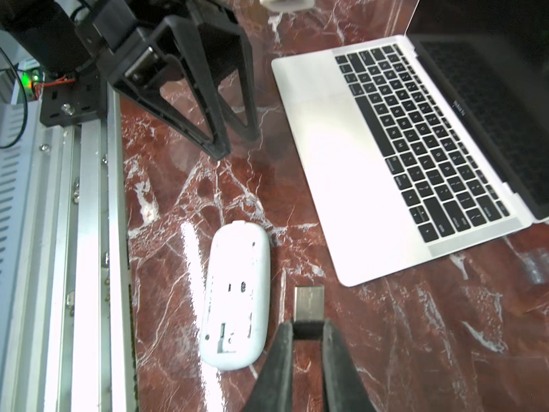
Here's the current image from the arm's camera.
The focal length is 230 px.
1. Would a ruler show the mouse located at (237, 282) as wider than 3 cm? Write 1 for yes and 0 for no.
1
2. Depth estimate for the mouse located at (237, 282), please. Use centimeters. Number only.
19.6
